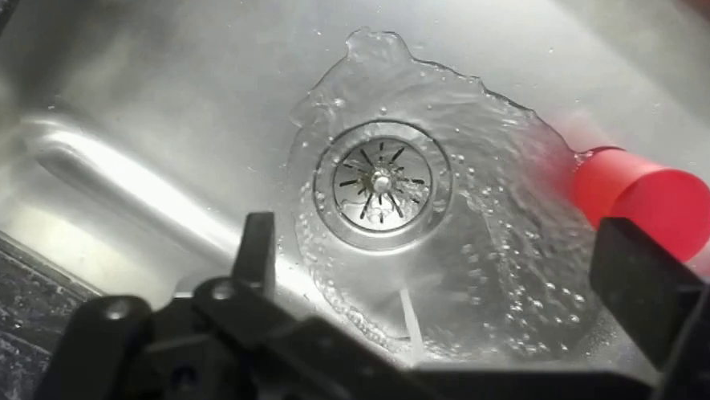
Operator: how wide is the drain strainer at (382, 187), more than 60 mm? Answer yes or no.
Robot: Yes
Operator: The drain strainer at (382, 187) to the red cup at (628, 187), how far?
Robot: 178 mm
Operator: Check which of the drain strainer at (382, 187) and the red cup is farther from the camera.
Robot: The drain strainer
